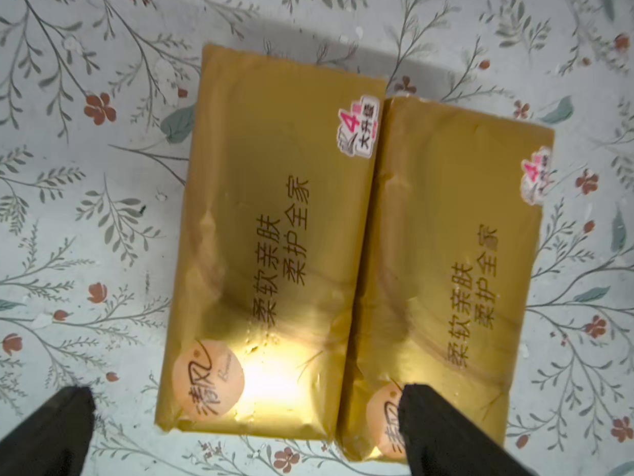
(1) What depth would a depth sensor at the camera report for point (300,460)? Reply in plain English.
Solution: Roughly 23 centimeters from the viewpoint.
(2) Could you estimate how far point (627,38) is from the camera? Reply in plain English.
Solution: I'd say 27 centimeters.
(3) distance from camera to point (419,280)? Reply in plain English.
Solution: Depth: 16 centimeters.
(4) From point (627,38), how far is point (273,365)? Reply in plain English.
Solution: Just about 31 centimeters.
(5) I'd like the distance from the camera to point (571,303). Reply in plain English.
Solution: Around 27 centimeters.
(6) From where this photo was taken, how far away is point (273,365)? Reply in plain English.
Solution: It's about 14 centimeters away.
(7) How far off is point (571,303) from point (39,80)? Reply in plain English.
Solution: 37 centimeters or so.
